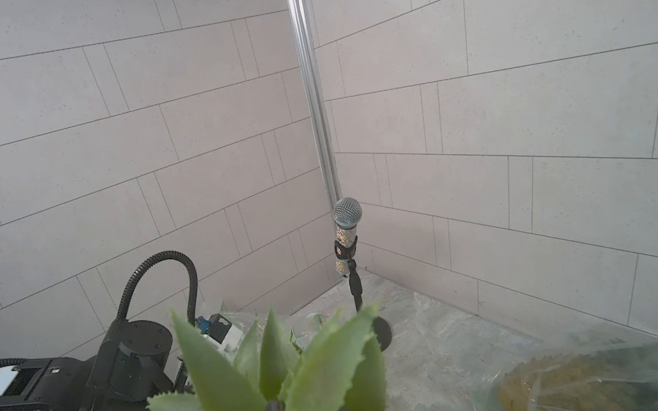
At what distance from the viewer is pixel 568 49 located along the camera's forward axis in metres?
0.497

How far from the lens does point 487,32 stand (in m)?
0.563

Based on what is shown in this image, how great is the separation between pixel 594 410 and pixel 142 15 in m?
0.930

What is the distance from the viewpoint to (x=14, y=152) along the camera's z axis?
1.838 ft

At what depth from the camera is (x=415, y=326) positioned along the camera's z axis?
75.3cm

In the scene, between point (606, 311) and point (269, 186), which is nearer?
point (606, 311)

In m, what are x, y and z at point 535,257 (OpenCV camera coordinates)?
(0.363, 0.089, 0.629)

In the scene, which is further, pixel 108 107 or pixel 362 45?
pixel 362 45

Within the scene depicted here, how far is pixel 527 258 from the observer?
64.0cm

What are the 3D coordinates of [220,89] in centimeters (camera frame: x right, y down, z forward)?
(-25.5, -24.7, 77.3)

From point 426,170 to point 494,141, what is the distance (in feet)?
0.514

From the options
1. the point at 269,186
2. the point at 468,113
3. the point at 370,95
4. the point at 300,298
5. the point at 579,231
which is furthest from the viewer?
the point at 300,298

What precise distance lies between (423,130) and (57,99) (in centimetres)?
70.4

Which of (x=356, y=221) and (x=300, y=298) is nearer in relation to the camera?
(x=356, y=221)

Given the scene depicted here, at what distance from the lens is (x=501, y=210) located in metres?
0.647

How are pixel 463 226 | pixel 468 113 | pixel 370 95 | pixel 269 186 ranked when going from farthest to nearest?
1. pixel 269 186
2. pixel 370 95
3. pixel 463 226
4. pixel 468 113

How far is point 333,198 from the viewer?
1009mm

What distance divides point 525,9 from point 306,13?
1.673 feet

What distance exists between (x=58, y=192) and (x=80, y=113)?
0.147 m

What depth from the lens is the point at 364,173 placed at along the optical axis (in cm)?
90.1

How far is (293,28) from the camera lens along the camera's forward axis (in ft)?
2.841

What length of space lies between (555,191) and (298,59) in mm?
636

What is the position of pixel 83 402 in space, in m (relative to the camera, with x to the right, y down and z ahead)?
(-0.255, 0.190, 0.320)
